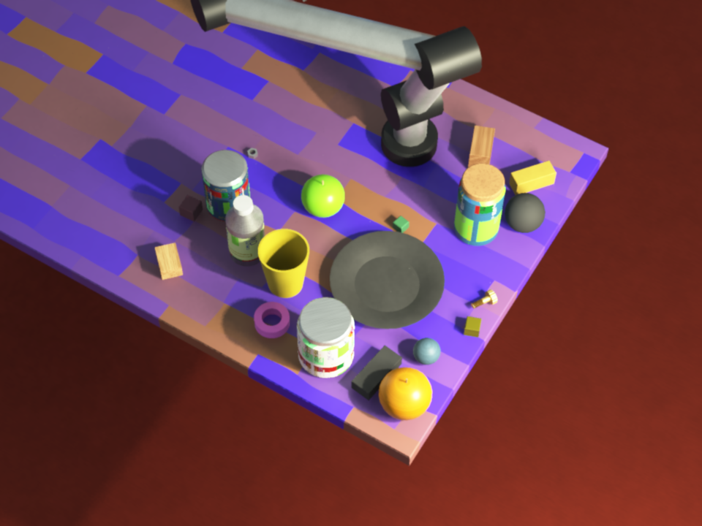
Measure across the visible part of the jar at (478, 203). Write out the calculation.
Physical span: about 7.2 cm
Opposite edges: (457, 200), (501, 208)
Span in the image = sqrt((501 - 457)^2 + (208 - 200)^2) = 45 px
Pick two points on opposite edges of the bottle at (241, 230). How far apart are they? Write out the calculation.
Physical span: about 5.8 cm
Opposite edges: (226, 232), (263, 228)
Span in the image = sqrt((263 - 226)^2 + (232 - 228)^2) = 37 px
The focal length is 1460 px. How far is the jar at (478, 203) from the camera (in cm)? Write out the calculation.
Depth = focal length * physical span / span in the image = 1460 * 7.2 / 45 = 233.6 cm
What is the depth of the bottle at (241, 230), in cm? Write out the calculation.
Depth = focal length * physical span / span in the image = 1460 * 5.8 / 37 = 228.9 cm
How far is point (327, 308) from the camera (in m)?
2.220
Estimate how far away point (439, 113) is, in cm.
242.2
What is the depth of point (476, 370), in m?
3.353
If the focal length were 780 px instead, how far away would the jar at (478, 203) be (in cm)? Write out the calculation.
Depth = focal length * physical span / span in the image = 780 * 7.2 / 45 = 124.8 cm
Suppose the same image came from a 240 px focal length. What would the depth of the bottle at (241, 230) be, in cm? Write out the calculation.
Depth = focal length * physical span / span in the image = 240 * 5.8 / 37 = 37.6 cm
